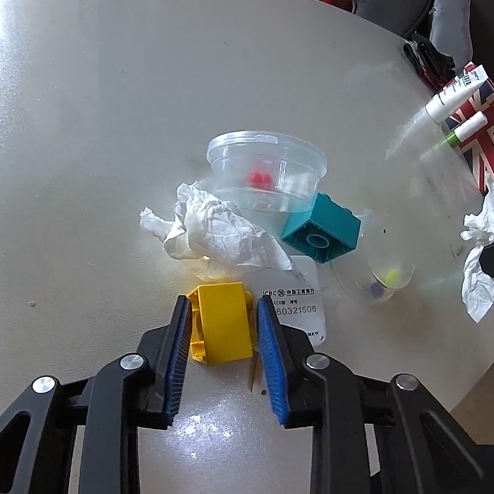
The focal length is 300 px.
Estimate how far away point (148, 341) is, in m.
0.092
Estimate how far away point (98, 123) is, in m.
0.159
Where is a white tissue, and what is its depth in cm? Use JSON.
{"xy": [209, 232], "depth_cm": 12.4}
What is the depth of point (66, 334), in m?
0.119
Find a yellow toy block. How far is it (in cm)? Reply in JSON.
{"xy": [222, 308], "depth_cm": 11.5}
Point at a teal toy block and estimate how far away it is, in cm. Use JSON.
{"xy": [323, 232], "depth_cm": 14.9}
